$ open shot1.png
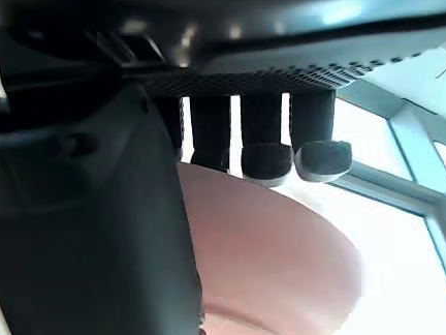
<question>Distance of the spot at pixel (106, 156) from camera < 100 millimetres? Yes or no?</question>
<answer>yes</answer>
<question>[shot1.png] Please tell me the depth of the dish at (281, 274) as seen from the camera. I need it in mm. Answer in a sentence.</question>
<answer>I'd say 89 millimetres.</answer>
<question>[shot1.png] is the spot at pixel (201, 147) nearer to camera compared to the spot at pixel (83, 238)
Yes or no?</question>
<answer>no</answer>
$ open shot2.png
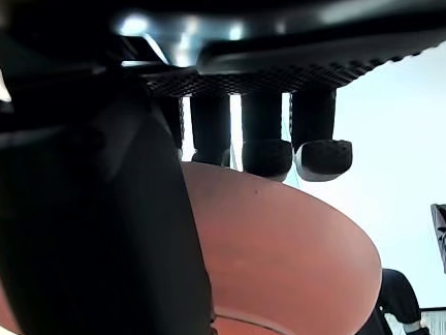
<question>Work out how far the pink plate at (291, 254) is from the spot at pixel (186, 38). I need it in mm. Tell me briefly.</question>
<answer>Straight line: 67 millimetres.</answer>
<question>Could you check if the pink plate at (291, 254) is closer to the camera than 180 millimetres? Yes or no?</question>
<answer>yes</answer>
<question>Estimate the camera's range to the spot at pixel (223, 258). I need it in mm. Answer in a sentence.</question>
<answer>I'd estimate 87 millimetres.</answer>
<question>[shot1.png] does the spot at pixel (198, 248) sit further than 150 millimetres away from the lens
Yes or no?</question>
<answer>no</answer>
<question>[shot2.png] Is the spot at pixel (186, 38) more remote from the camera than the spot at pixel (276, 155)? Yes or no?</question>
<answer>no</answer>
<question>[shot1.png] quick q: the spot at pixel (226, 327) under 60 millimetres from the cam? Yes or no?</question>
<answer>no</answer>
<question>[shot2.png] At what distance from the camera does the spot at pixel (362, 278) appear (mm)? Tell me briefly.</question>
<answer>About 107 millimetres from the camera.</answer>
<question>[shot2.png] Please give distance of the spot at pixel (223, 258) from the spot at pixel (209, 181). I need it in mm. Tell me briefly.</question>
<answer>Around 23 millimetres, point to point.</answer>
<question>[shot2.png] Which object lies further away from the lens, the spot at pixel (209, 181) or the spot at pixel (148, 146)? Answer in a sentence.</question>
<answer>The spot at pixel (209, 181) is more distant.</answer>
